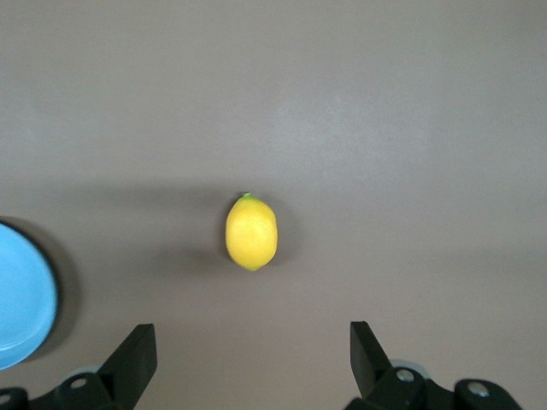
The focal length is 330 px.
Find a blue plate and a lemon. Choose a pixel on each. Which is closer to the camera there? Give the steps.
Blue plate: pixel (27, 281), depth ≈ 41.4 cm
Lemon: pixel (251, 226), depth ≈ 36.9 cm
Comparison: 36.9 < 41.4
Closer: lemon
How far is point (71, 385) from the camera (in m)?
0.101
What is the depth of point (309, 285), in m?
0.437
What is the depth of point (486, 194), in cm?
42.7
